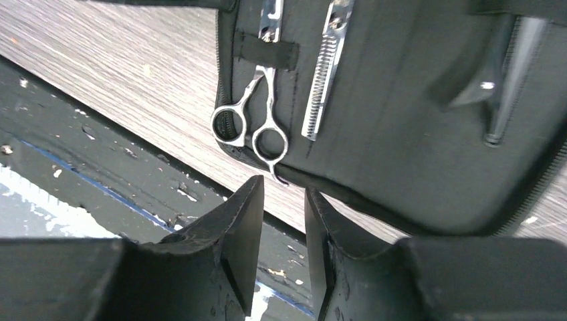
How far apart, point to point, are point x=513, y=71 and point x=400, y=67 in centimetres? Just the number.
5.3
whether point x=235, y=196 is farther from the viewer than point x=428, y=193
No.
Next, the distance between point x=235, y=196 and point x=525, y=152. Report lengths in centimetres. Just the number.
17.0
